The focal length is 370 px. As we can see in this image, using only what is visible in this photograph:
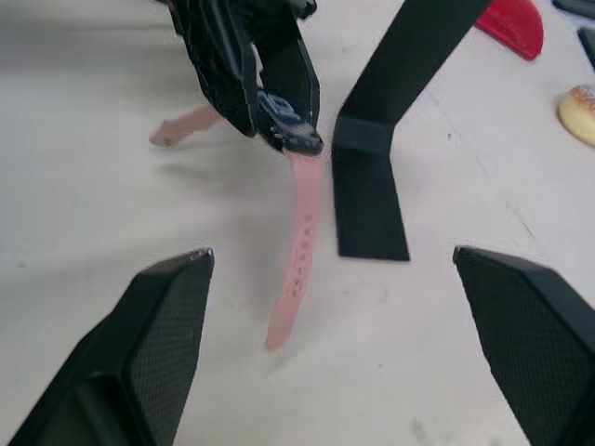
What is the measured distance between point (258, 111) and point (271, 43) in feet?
0.223

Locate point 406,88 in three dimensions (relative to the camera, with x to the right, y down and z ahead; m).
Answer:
(0.074, -0.089, 0.246)

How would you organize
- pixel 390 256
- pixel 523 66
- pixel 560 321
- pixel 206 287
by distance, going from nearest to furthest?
pixel 560 321 < pixel 206 287 < pixel 390 256 < pixel 523 66

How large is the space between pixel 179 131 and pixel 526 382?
8.95 inches

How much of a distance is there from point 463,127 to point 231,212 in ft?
0.817

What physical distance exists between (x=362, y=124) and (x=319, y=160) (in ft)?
0.453

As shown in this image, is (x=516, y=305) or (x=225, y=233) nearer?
(x=516, y=305)

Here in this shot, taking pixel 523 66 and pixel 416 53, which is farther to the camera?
pixel 523 66

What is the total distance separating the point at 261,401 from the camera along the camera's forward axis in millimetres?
180

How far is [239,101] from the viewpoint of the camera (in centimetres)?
13.5

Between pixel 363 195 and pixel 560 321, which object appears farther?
pixel 363 195

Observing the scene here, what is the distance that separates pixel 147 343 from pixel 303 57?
6.07 inches

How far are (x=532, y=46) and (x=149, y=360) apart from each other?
57.9 cm

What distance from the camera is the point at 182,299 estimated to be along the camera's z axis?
0.079 meters

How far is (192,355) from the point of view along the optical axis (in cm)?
8.4

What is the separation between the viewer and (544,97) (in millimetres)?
439

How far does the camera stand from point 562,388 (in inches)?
2.47

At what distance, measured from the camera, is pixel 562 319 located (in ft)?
0.207

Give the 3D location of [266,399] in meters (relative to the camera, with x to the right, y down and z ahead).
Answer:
(-0.015, 0.089, 0.181)

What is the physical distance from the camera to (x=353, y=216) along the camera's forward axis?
0.252 meters

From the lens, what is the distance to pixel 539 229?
31.0cm

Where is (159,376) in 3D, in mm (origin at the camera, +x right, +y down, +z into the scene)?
(-25, 28, 66)

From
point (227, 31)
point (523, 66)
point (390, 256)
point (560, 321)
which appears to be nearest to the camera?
point (560, 321)
